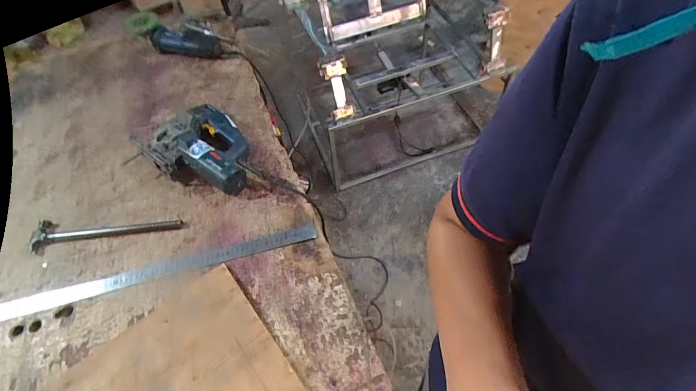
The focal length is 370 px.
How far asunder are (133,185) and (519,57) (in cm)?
135.9

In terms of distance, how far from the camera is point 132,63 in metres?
1.10

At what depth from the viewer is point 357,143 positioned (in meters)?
1.68

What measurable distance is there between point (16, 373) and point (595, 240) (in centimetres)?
84.1

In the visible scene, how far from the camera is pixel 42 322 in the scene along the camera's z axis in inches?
26.09

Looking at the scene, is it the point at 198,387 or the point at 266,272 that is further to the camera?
the point at 266,272

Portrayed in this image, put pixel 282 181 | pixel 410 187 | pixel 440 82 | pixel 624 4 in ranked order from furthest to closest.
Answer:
pixel 440 82 → pixel 410 187 → pixel 282 181 → pixel 624 4

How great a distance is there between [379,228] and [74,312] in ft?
3.39

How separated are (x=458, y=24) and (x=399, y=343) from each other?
5.694 feet

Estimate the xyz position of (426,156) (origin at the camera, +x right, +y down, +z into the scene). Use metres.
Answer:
(0.345, -0.170, 1.633)

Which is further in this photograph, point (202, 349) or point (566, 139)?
point (202, 349)

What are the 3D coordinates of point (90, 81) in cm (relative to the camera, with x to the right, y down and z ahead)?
(-71.2, -31.4, 103.2)

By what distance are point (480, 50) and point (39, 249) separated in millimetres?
1784

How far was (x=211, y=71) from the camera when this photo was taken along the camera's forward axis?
3.388 ft

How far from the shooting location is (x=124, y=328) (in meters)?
0.65

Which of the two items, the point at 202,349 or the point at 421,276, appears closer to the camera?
the point at 202,349

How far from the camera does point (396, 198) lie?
153.6 cm

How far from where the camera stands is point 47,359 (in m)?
0.63

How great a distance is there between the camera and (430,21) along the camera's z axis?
174.8 centimetres

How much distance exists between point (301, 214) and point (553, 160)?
0.57 m

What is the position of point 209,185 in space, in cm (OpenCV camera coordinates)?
(-29.8, -2.1, 80.3)

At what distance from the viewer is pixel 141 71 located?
107.8 cm

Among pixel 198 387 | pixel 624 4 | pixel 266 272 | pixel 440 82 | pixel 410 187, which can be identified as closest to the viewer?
pixel 624 4
